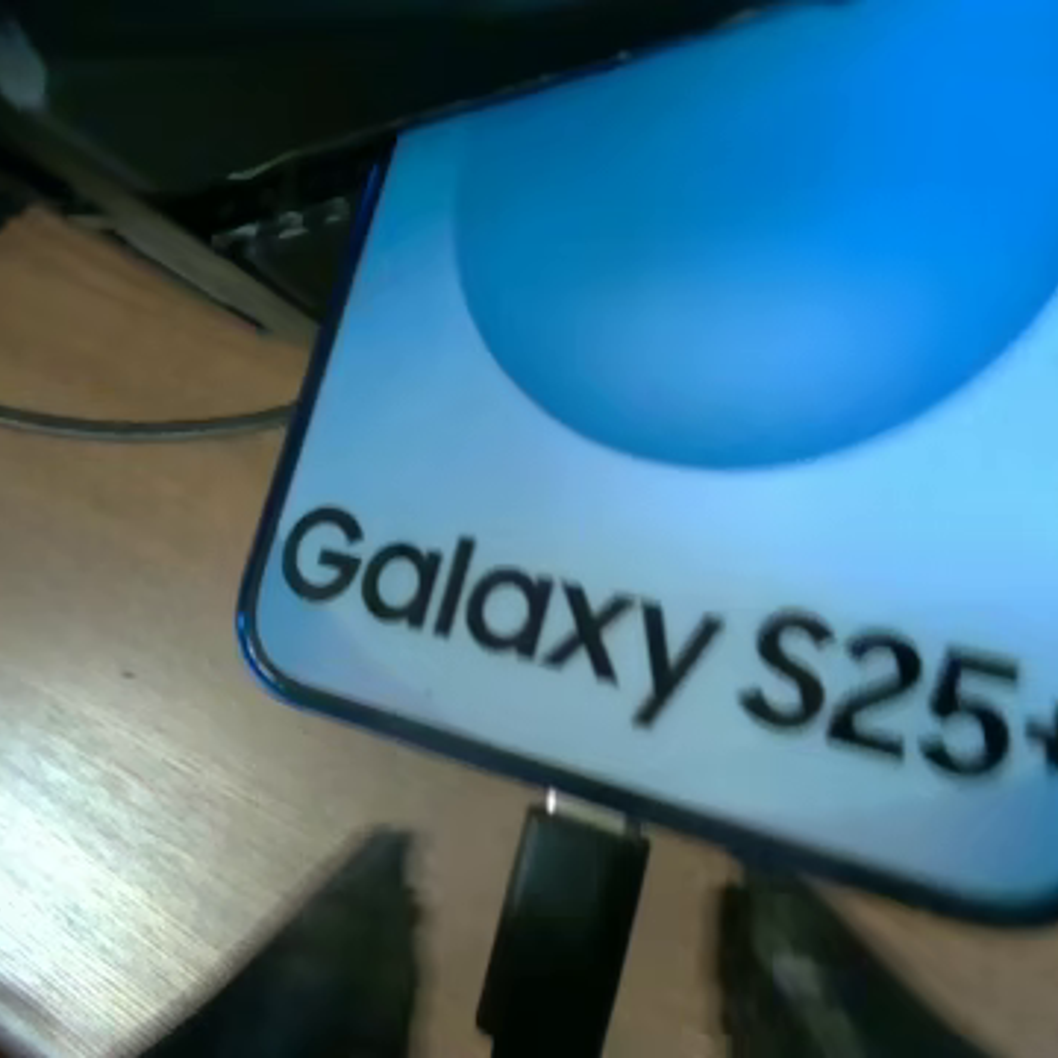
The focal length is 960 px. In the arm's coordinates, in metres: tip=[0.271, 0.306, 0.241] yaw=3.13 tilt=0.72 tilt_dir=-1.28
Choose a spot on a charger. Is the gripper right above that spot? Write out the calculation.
Charger: pixel (571, 900)
Spot straight below the gripper: (574, 876)
Offset right in the image ≈ 0.004 m
Offset up in the image ≈ 0.000 m
Image right, in the arm's axes = (cos(yaw), sin(yaw)) = (cos(3.13), sin(3.13)) = (-1.000, 0.012)
Image up, in the arm's axes = (-sin(yaw), cos(yaw)) = (-0.012, -1.000)
Move = offset right · image right + offset up · image up = 0.004 · (-1.000, 0.012) + 0.000 · (-0.012, -1.000) = (-0.004, 0.000) m
Target = tip + move = (0.271, 0.306) + (-0.004, 0.000) = (0.267, 0.306) m
Length of the move = √((-0.004)² + 0.000²) = 0.004 m
Lined up (within 0.02 m)? 0.004 < 0.02, so yes
